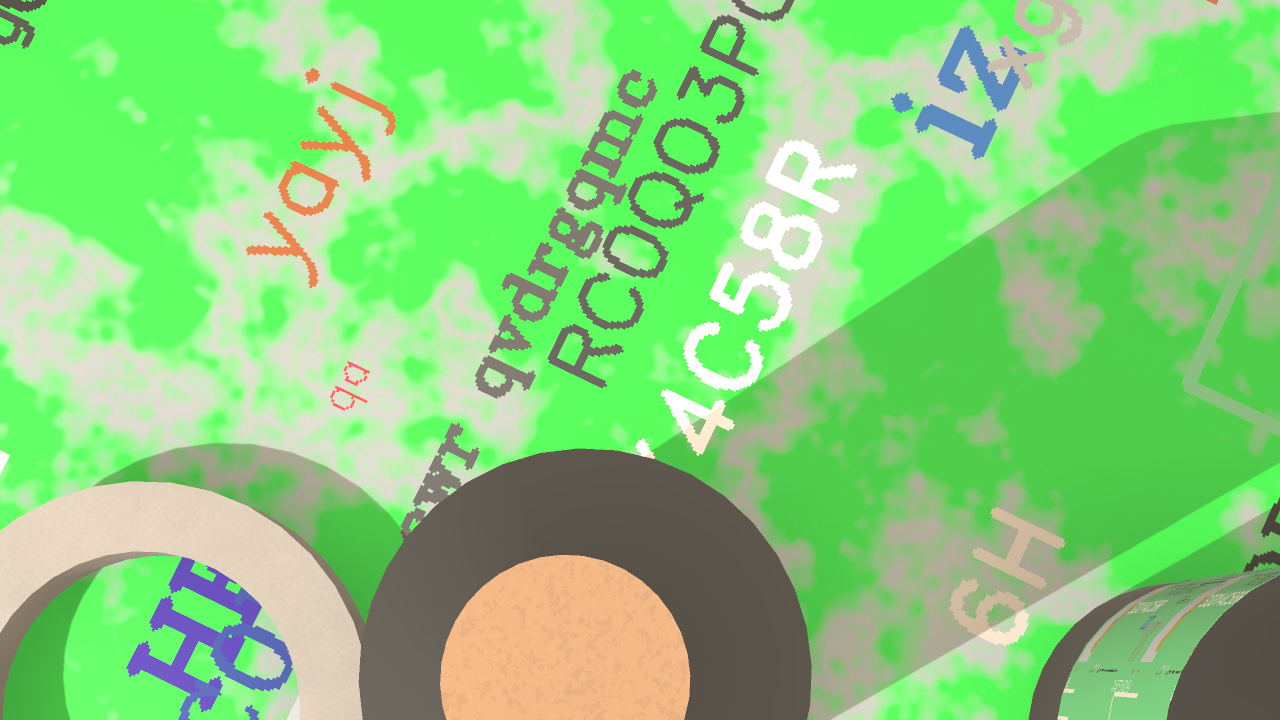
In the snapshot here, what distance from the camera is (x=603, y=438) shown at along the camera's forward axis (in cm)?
59.2

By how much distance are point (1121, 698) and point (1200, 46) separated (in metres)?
0.199

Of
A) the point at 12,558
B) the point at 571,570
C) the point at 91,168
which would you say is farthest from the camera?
the point at 91,168

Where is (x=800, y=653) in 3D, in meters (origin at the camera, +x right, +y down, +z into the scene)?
(0.027, 0.049, 0.396)

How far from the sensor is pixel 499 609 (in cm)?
28.7

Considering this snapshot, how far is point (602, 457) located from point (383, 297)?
0.206m

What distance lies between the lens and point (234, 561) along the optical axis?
0.564 meters

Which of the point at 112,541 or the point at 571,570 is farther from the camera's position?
the point at 112,541

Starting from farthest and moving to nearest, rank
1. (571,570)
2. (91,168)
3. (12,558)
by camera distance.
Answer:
(91,168)
(12,558)
(571,570)

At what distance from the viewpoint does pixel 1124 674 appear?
485 mm

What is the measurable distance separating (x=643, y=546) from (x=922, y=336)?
0.242 metres

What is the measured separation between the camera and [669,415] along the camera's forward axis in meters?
0.593

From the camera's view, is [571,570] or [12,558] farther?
[12,558]

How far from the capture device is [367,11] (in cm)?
60.5

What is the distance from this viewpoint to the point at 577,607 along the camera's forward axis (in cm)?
28.7

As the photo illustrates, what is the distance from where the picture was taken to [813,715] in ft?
1.915

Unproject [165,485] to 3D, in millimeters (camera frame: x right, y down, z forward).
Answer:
(-113, 30, 566)

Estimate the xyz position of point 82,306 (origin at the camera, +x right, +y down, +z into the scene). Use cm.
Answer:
(-13.9, -1.3, 59.6)

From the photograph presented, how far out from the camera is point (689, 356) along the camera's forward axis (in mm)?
595

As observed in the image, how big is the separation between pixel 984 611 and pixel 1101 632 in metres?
0.051

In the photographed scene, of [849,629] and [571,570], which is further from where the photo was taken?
[849,629]

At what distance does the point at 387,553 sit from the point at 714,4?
161mm

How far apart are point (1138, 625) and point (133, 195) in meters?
0.269
